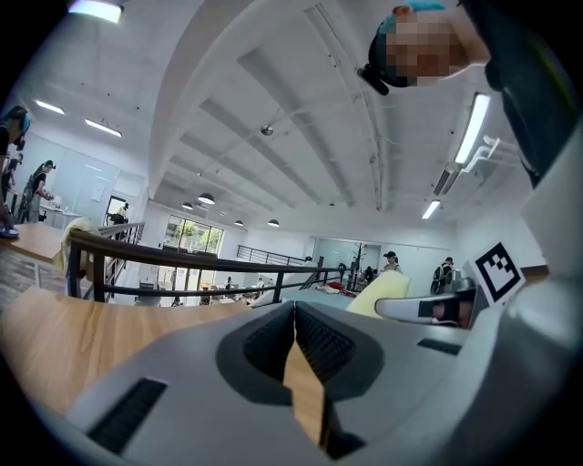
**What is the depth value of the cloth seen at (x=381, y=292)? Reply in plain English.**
The cloth seen at (x=381, y=292) is at a depth of 0.6 feet.

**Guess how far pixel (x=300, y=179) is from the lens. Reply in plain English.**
The camera is separated from pixel (x=300, y=179) by 15.1 feet.

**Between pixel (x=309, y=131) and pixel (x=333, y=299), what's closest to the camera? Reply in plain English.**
From the camera's viewpoint, the closer of pixel (x=309, y=131) and pixel (x=333, y=299) is pixel (x=333, y=299).

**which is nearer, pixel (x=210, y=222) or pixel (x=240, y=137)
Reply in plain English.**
Of pixel (x=210, y=222) and pixel (x=240, y=137), the one in front from the camera's view is pixel (x=240, y=137).

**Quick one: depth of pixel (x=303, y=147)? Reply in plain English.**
Pixel (x=303, y=147) is at a depth of 10.1 feet.

